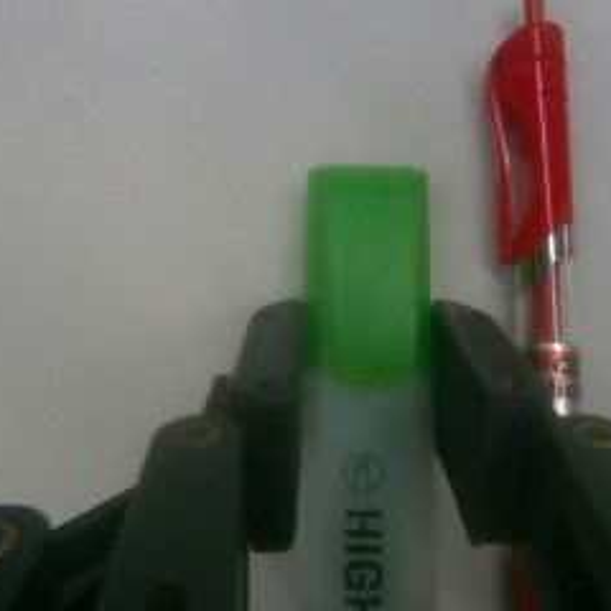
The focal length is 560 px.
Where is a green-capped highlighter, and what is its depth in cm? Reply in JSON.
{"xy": [365, 484], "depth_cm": 7.9}
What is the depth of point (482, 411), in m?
0.07
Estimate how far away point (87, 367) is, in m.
0.12
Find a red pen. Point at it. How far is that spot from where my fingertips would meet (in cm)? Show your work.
Where the fingertips would meet: pixel (361, 338), depth ≈ 11.2 cm
Red pen: pixel (525, 70), depth ≈ 11.5 cm
Forward = object depth - fingertip depth = 11.5 - 11.2 = 0.3 cm
Right of the fingertips ≈ 3.5 cm
Down from the fingertips ≈ -5.6 cm
Straight-line distance = sqrt(forward^2 + right^2 + down^2) = sqrt(0.3^2 + 3.5^2 + (-5.6)^2) = 6.6 cm
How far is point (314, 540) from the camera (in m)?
0.08
